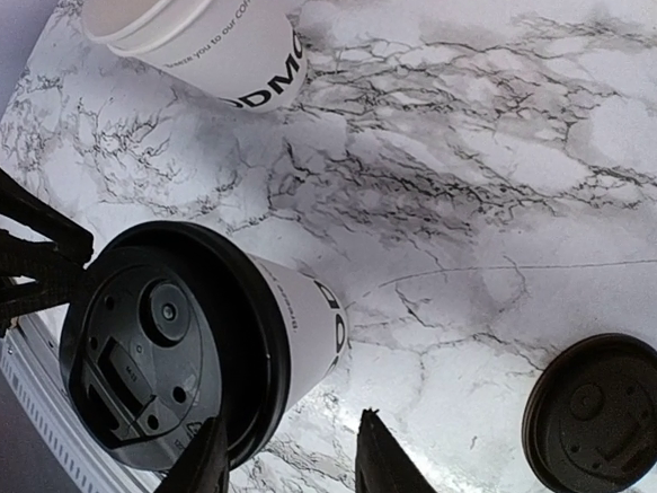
A box must be placed so both the lidless white cup at (x=210, y=26) and the round black plastic lid at (x=591, y=415) are to its left in the image. Which one should it sit just beside, the round black plastic lid at (x=591, y=415) or the lidless white cup at (x=210, y=26)?
The round black plastic lid.
If you widened the canvas to add room next to the round black plastic lid at (x=591, y=415) on the side away from the lidless white cup at (x=210, y=26), which edge would you extend, left or right?
Right.
